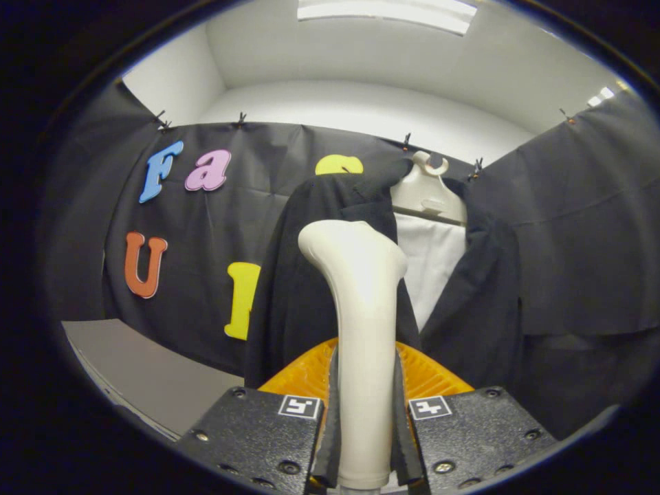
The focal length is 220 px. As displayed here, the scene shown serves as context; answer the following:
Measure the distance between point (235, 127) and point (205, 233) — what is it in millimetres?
599

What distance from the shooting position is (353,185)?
0.302 m

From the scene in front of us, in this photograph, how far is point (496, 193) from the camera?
70.3 centimetres

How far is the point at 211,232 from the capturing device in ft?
2.417

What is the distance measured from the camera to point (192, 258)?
28.03 inches

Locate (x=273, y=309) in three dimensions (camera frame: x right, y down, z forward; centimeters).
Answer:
(-7.3, 8.8, 26.2)

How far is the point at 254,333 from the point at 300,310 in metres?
0.085

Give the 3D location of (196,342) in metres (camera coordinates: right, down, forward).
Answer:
(-0.539, 0.399, 0.654)

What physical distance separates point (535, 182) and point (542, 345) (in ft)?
1.980

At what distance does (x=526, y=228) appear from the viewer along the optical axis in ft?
1.632

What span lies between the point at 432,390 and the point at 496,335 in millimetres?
258

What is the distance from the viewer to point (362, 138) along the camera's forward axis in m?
0.929

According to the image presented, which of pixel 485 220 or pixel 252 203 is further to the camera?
pixel 252 203

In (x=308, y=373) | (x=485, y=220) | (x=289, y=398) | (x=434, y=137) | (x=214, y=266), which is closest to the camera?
(x=289, y=398)

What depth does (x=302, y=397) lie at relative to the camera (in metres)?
0.066

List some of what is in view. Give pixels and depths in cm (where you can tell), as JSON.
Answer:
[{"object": "white panel", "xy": [432, 265], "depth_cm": 27.1}, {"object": "black cloth wall", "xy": [606, 227]}, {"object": "grey table", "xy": [145, 375]}, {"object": "garment steamer", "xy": [359, 323], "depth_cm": 11.0}, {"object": "pale hanger", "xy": [425, 189]}, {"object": "light strip", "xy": [386, 14]}]

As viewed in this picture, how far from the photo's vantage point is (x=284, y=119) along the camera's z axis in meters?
0.989

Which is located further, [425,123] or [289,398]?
[425,123]
